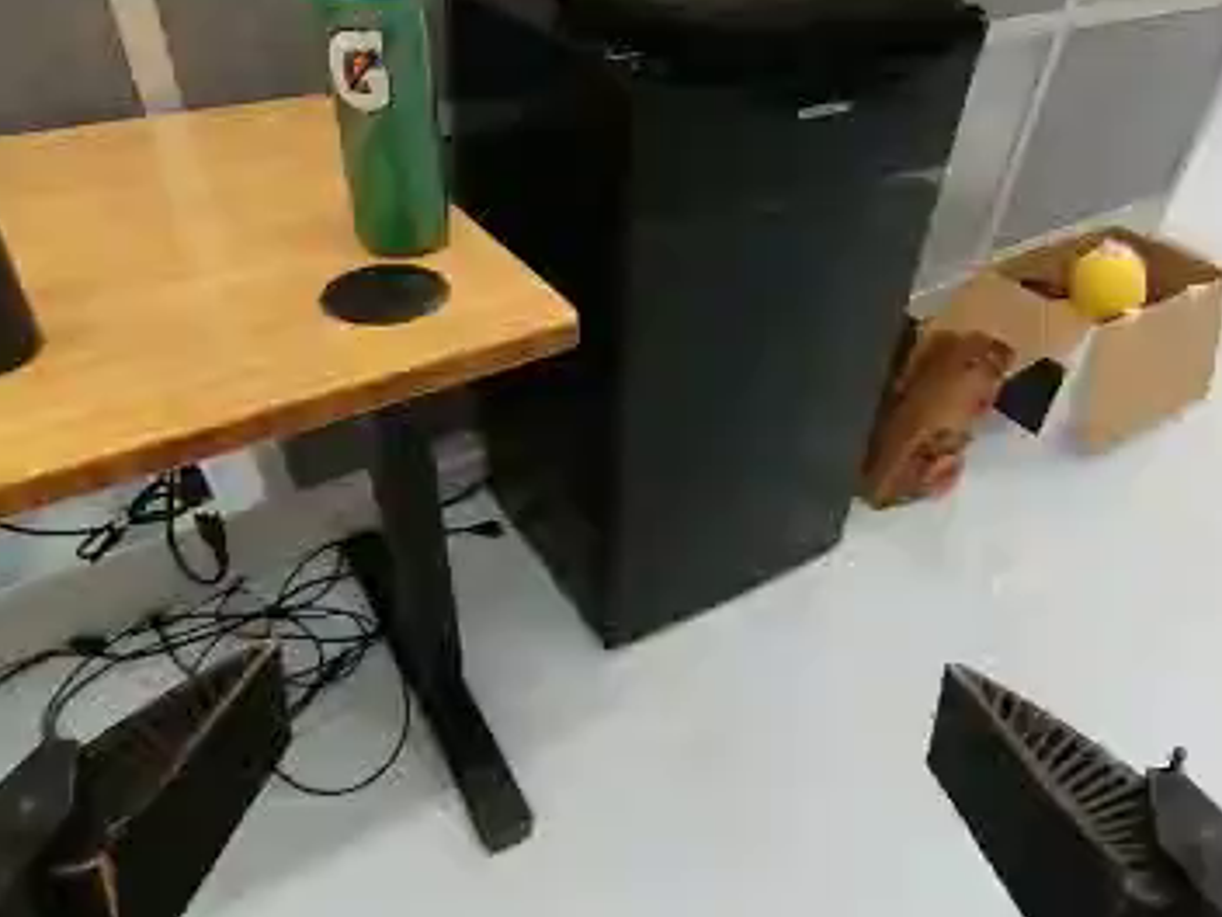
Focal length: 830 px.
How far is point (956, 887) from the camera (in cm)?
94.2
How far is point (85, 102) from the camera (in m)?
0.83
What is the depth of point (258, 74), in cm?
89.8
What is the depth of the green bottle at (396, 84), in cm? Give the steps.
True size: about 6.4 cm
Endpoints: (335, 94), (431, 79)
Size in pixels = sqrt((431 - 335)^2 + (94 - 79)^2) = 97 px
Depth = focal length * true size / size in pixels = 830 * 6.4 / 97 = 54.8 cm
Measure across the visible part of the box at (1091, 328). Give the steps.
True size: about 42.0 cm
Endpoints: (1047, 243), (1144, 428)
Size in pixels = sqrt((1144 - 1047)^2 + (428 - 243)^2) = 209 px
